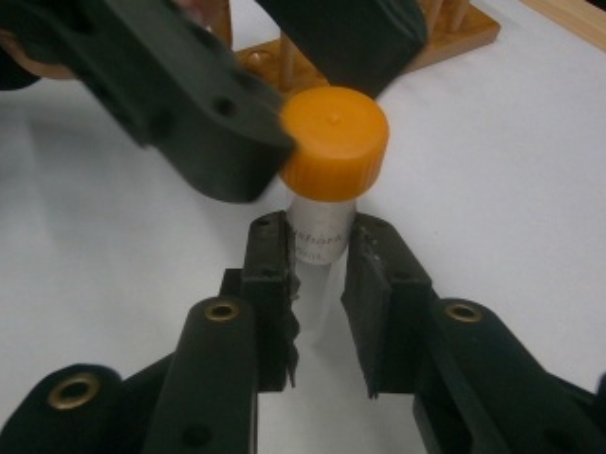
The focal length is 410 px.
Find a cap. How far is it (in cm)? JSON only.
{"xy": [332, 118], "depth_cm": 8.1}
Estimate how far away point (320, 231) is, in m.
0.094
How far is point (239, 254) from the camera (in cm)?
22.8
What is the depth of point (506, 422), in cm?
4.8
